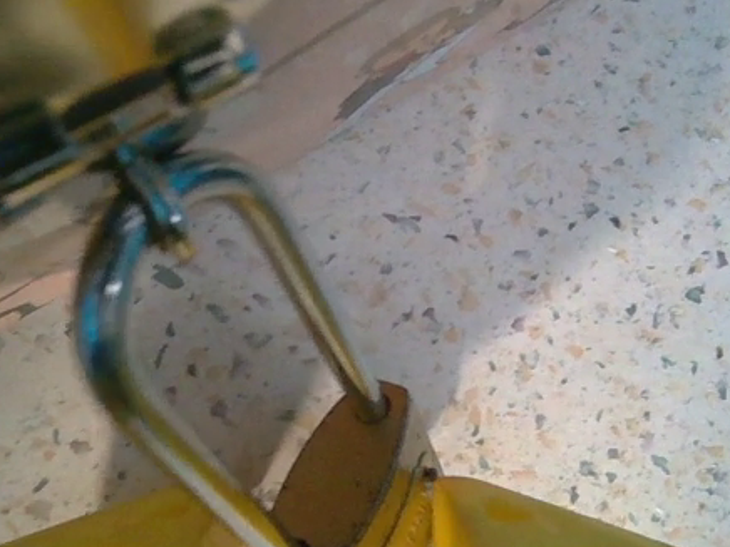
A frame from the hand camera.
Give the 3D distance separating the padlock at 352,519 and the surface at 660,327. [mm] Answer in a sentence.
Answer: In the real scene, the padlock at 352,519 and the surface at 660,327 are separated by 74 millimetres, point to point.
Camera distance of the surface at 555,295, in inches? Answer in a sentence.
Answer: Along the camera's viewing axis, the surface at 555,295 is 4.7 inches out.
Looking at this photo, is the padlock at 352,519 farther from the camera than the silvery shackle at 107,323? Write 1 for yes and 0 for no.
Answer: 1
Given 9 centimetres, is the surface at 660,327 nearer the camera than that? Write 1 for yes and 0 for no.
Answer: 0
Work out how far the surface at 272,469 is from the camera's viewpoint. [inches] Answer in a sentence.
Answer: The camera is separated from the surface at 272,469 by 3.9 inches.
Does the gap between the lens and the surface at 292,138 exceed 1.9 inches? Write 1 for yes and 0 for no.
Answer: 1
